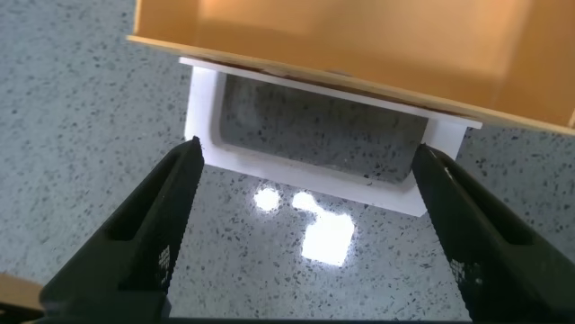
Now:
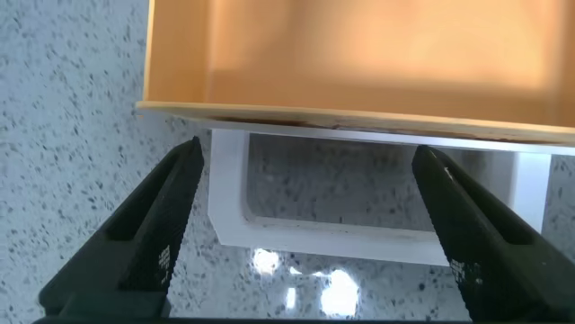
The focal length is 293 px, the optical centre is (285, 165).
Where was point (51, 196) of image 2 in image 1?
[62, 50]
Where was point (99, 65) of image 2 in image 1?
out of view
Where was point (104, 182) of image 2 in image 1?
[108, 43]
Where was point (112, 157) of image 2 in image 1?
[116, 21]
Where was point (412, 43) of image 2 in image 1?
out of view
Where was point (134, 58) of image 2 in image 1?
out of view
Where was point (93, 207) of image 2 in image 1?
[97, 65]
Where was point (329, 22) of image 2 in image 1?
out of view
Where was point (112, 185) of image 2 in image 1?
[114, 48]
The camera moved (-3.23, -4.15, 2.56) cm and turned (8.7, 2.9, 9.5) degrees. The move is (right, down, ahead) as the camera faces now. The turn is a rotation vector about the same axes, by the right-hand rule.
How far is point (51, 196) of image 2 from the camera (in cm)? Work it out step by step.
Match in image 1: (62, 50)
Lens distortion: small
Without the rotation = (62, 50) rotated by (-8.7, -2.9, -9.5) degrees = (34, 134)
Parallax in y = 134 − 196 = -62 px
Pixels from centre = 134 − 165 = -31 px
Depth = (focal length × move down − pixels from centre × move ahead) ÷ parallax = (293 × (-4.15) − (-31) × 2.56) ÷ (-62) = (-1215.95 − (-79.36)) ÷ (-62) = -1136.59 ÷ (-62) = 18.3 cm
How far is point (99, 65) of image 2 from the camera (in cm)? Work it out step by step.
Match in image 1: out of view, so can't triangulate
Depth ≈ 17.3 cm
